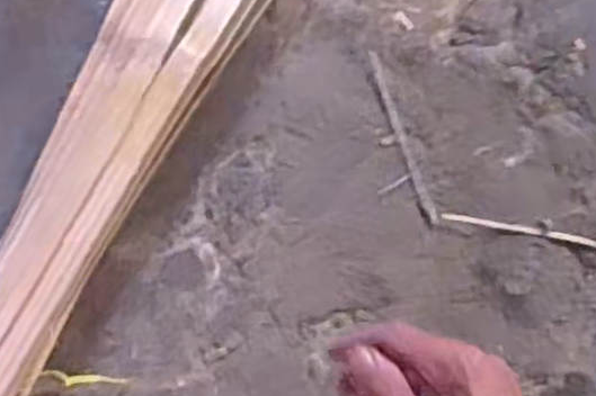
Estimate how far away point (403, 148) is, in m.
0.62
